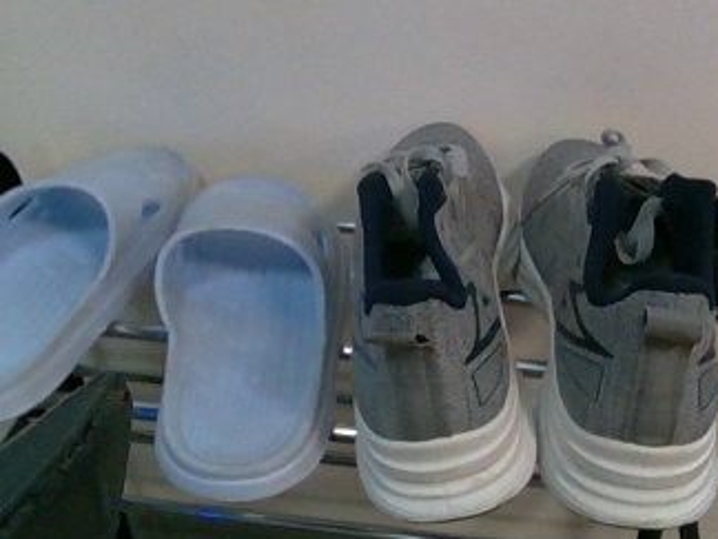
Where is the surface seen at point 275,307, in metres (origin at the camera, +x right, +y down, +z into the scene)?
(-0.047, 0.021, 0.516)

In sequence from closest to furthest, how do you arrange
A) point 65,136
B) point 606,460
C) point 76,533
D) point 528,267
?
point 76,533
point 606,460
point 528,267
point 65,136

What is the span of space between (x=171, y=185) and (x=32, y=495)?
0.495 m

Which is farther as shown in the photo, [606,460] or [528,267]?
[528,267]

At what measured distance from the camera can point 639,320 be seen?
0.347m

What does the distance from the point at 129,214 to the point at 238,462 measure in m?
0.166

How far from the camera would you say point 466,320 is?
38.5 cm

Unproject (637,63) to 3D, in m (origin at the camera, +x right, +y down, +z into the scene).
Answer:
(0.164, -0.122, 0.504)

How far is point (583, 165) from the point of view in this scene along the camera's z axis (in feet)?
1.565

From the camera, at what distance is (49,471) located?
0.085 m

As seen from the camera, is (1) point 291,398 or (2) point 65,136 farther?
(2) point 65,136

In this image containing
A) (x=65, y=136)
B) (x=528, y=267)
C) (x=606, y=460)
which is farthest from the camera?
(x=65, y=136)

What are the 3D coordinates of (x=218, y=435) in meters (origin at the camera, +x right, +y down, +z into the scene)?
(-0.067, 0.079, 0.437)

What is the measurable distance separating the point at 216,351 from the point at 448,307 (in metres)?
0.160

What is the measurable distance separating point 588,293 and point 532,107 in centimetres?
19.3

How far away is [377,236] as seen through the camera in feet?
1.330

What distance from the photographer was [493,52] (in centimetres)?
51.6

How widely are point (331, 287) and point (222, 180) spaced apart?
128 millimetres

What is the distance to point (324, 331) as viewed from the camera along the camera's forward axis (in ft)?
1.615

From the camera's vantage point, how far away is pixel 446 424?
0.385 metres

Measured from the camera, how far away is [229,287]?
20.66 inches

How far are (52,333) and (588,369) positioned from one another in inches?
10.40

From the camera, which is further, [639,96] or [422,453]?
[639,96]
